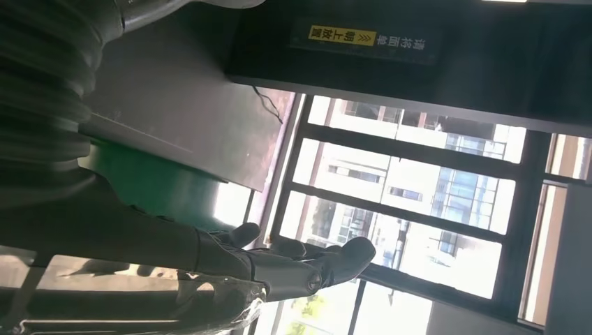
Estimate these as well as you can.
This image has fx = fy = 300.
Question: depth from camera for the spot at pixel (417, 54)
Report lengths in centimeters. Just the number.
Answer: 36.8

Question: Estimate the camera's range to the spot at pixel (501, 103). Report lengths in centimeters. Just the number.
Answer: 33.9

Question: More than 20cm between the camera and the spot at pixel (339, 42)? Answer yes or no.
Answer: Yes

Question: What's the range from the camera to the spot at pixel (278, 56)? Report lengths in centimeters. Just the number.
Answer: 41.3

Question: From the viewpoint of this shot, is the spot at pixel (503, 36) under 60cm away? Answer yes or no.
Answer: Yes

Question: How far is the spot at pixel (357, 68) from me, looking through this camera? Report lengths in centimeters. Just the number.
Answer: 38.5

